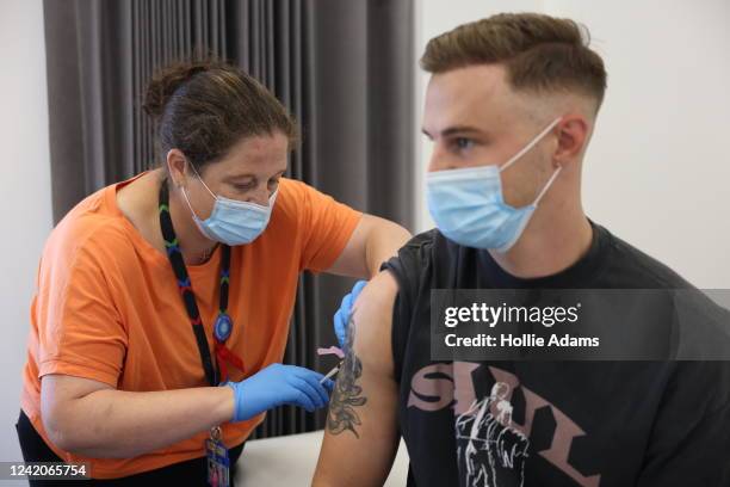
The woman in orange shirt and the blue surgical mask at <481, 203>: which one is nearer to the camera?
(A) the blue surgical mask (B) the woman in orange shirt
A

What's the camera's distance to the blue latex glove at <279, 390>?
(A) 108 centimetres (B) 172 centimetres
B

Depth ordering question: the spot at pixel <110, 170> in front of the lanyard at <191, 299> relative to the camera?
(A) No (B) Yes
A

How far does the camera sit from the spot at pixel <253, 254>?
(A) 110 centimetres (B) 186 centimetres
B

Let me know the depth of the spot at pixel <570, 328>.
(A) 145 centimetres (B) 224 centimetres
A

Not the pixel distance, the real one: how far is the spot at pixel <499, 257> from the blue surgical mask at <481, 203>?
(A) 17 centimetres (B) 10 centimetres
B

